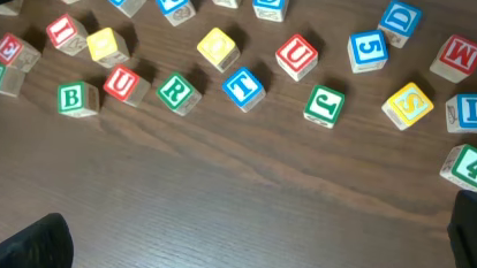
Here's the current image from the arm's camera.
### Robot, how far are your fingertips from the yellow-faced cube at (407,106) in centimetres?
27.7

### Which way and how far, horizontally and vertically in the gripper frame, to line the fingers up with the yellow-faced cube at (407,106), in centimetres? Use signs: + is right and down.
14.0, 7.4

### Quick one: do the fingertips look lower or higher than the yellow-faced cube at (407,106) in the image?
lower

